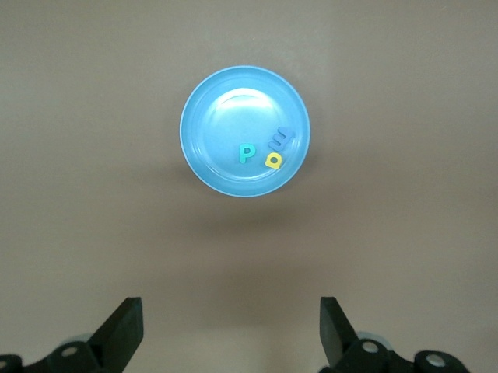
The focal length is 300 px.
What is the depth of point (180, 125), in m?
0.45
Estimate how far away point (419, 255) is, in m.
0.54
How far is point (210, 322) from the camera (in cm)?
57.0
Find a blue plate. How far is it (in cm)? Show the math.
Location: (218, 109)
Endpoints: (179, 132), (310, 132)
Size in pixels = 310 − 179 = 131 px
Actual size ≈ 19.9 cm
Depth = focal length × actual size ÷ size in pixels = 300 × 19.9 ÷ 131 = 45.6 cm
